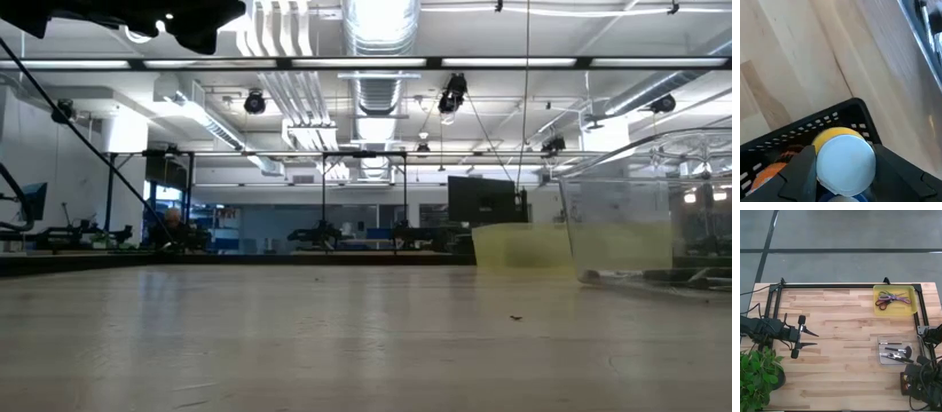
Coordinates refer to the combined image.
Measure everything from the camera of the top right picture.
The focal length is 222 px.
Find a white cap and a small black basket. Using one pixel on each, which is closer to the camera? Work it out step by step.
White cap: at (845, 164), depth ≈ 9.7 cm
Small black basket: at (759, 158), depth ≈ 19.2 cm
Depths: 9.7 < 19.2
Closer: white cap
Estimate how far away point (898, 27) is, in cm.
20.0
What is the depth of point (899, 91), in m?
0.204
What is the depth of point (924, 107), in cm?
20.3
